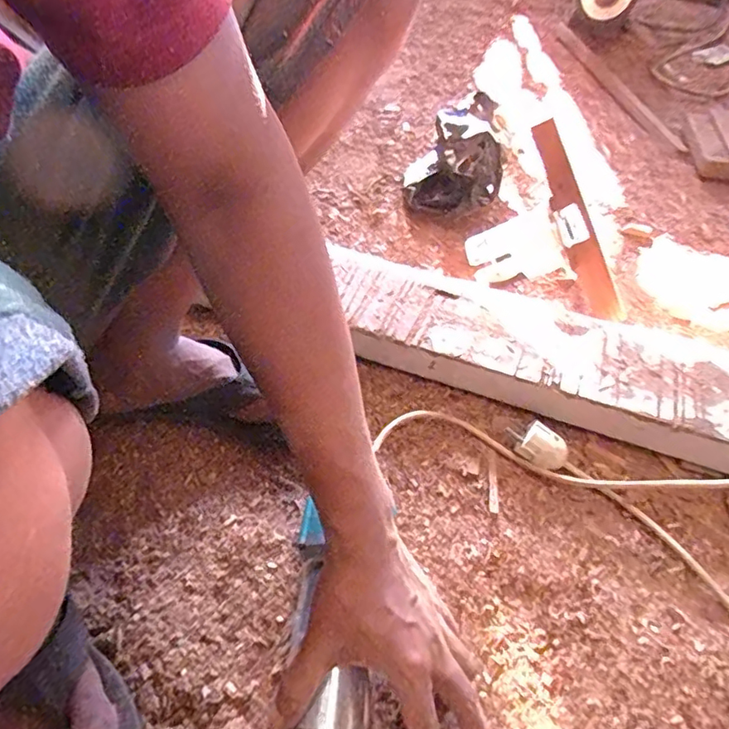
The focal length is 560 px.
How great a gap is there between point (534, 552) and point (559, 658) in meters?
0.086

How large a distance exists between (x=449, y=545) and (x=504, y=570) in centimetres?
5.0

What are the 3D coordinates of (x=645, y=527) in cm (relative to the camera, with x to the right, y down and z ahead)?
(25.4, 14.7, 50.7)

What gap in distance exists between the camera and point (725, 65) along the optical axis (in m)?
1.391

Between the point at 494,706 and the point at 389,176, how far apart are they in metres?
0.762

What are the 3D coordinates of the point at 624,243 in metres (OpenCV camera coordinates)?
(0.390, -0.182, 0.839)

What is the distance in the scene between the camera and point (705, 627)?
1.506 feet

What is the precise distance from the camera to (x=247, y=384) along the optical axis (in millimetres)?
544

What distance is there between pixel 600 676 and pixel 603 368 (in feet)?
0.913

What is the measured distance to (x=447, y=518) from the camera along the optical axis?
512mm

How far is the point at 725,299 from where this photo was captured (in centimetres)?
76.5

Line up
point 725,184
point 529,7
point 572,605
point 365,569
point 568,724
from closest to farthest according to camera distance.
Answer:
1. point 365,569
2. point 568,724
3. point 572,605
4. point 725,184
5. point 529,7

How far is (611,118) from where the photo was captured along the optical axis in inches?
47.19

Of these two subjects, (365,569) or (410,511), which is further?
(410,511)

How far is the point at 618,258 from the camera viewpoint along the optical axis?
826mm

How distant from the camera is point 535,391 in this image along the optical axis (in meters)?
0.559

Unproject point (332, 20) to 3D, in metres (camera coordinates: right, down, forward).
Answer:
(-0.019, -0.205, 0.330)

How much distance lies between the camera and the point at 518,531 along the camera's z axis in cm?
50.7

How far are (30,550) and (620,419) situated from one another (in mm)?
526

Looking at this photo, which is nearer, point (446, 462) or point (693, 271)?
point (446, 462)

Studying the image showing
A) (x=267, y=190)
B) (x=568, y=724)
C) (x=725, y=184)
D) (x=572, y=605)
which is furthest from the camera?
(x=725, y=184)

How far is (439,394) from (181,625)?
1.074ft

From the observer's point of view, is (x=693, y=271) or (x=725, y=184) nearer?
(x=693, y=271)
